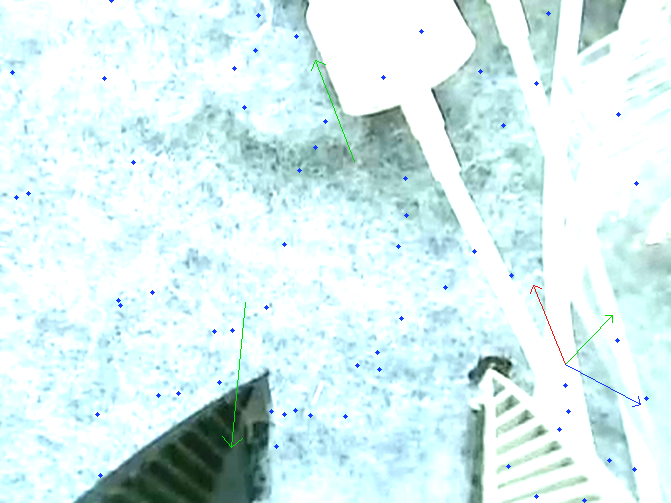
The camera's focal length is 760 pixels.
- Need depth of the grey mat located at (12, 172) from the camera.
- It's roughly 13.8 cm from the lens.
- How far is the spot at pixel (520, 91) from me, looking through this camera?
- 13.5 cm.
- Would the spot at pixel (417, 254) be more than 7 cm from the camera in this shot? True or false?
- true
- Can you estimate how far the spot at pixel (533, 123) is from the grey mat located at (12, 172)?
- I get 9.4 cm.
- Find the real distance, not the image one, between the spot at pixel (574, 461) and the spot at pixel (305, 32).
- roughly 8.4 cm
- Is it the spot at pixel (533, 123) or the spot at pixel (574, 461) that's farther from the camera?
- The farther one is the spot at pixel (533, 123).
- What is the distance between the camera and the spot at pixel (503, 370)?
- 13.0 cm or so.
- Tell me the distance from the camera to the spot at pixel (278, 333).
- That's 13.3 cm.
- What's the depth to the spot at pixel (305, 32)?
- Somewhere near 13.7 cm.
